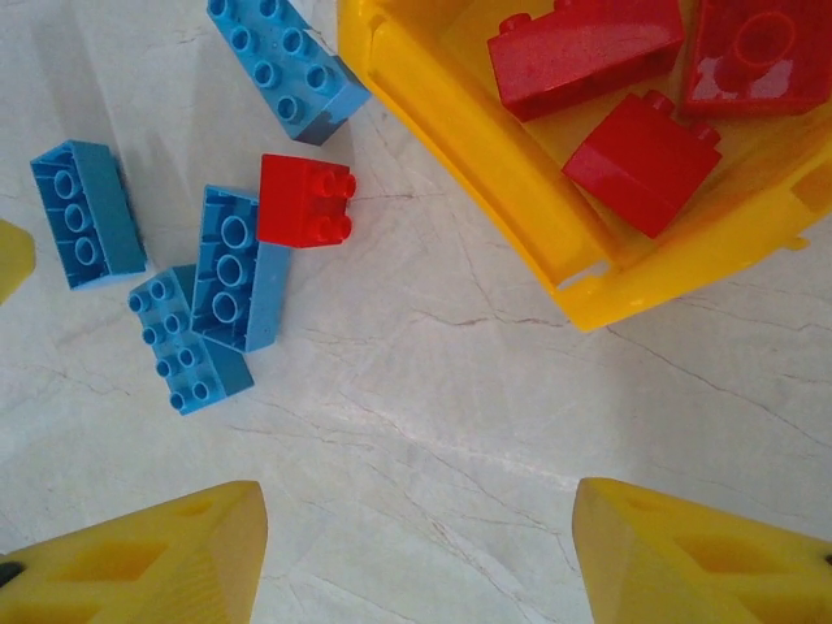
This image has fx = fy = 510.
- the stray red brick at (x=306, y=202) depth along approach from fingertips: 11.3 centimeters
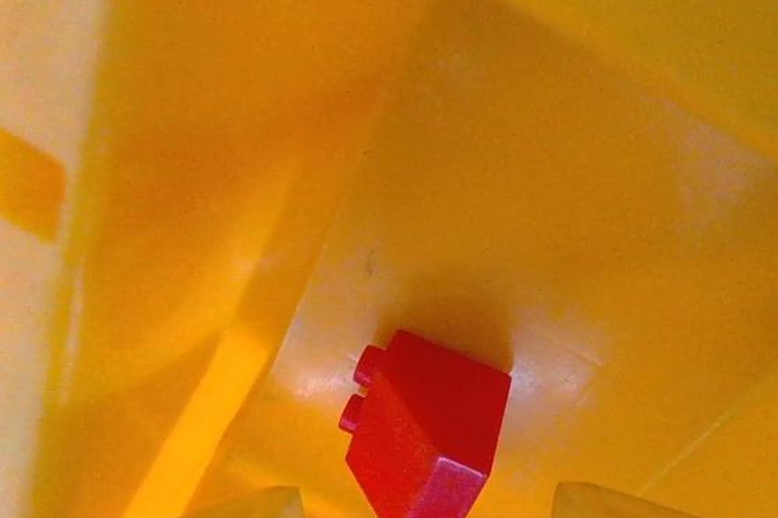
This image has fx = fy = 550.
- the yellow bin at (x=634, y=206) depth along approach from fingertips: 3.2 centimeters
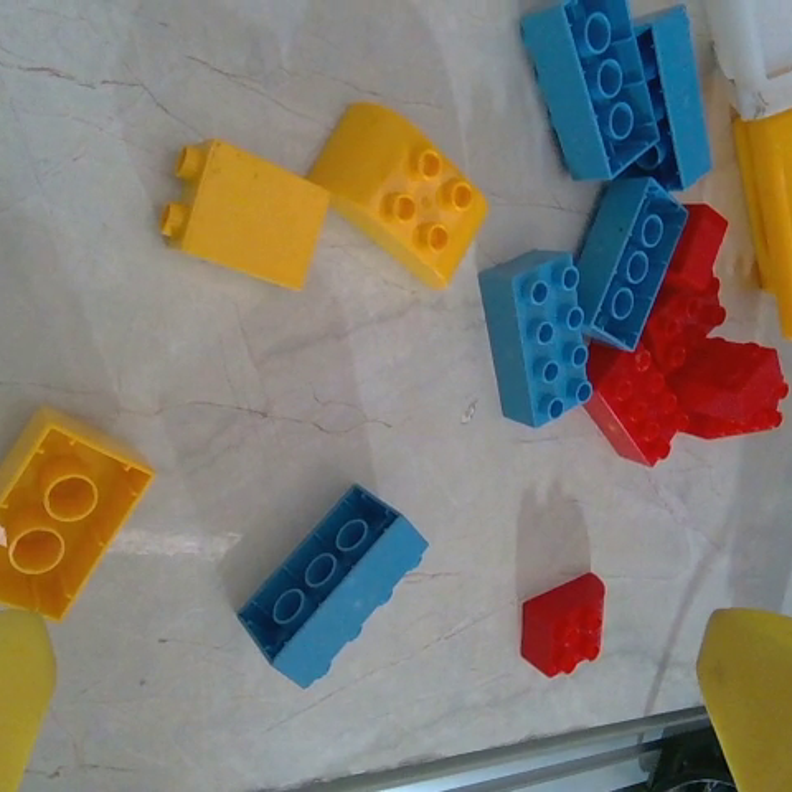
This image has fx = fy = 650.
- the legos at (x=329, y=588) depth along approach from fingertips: 9.6 centimeters
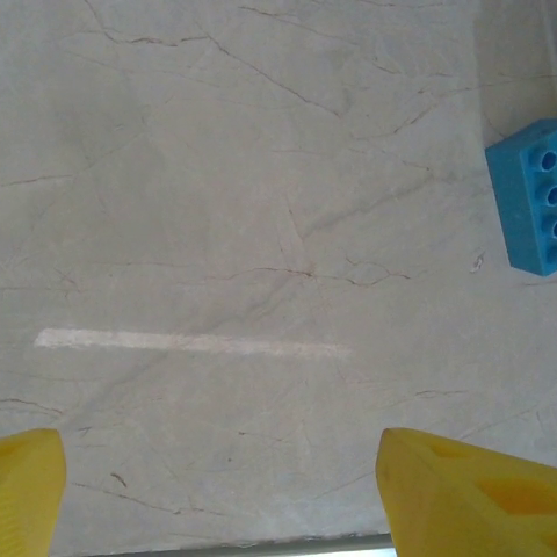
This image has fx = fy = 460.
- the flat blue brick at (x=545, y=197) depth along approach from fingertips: 11.8 centimeters
